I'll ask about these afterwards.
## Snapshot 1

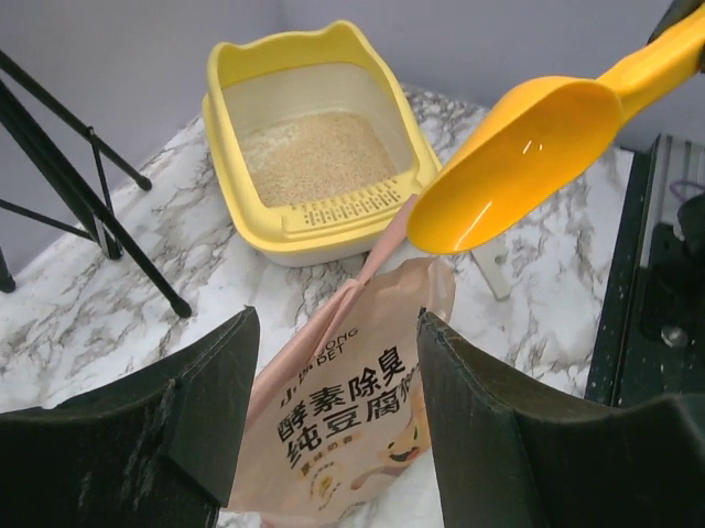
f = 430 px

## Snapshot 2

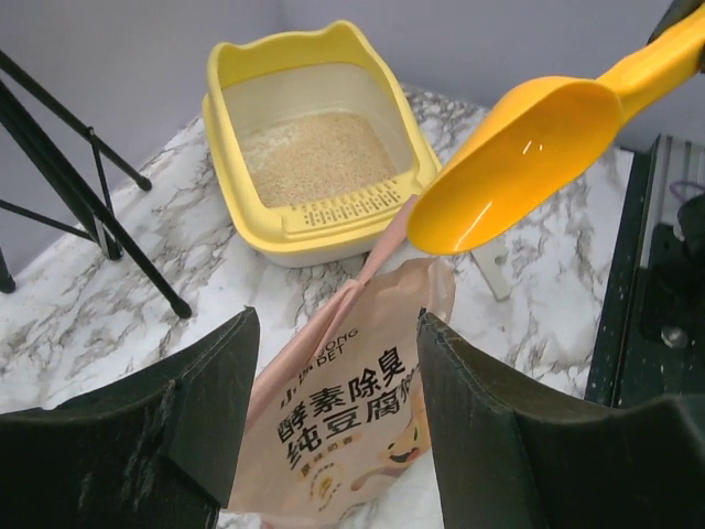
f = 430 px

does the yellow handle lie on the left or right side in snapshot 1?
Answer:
right
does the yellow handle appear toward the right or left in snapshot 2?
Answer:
right
